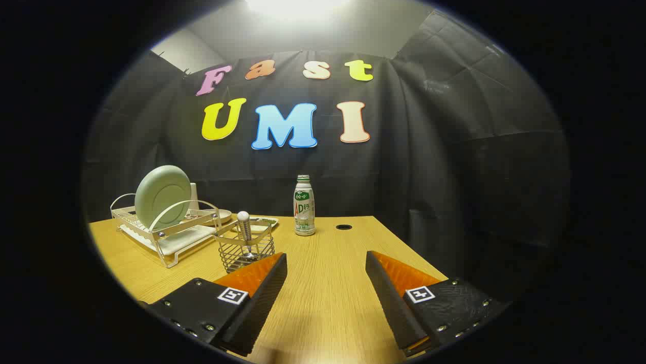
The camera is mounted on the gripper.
how far between the green cap @ (x=304, y=177) and the spoon @ (x=244, y=226)
Use centimeters.
29.2
What distance separates the point at (x=280, y=311) from the camera (centimeters)?
14.2
So how far away from us is the spoon @ (x=244, y=226) in this picture (centimeters)?
20.1
Which one is farther, camera-wise: the green cap @ (x=304, y=177) or the point at (x=335, y=200)?
point at (x=335, y=200)
Measure how far the point at (x=295, y=84) and the point at (x=280, y=311) are from each other. Use centimeters.
114.3
The point at (x=371, y=237): less than 20 cm from camera? (yes/no)
no
distance the point at (x=222, y=190) and the point at (x=371, y=237)
Use centimeters.
79.5
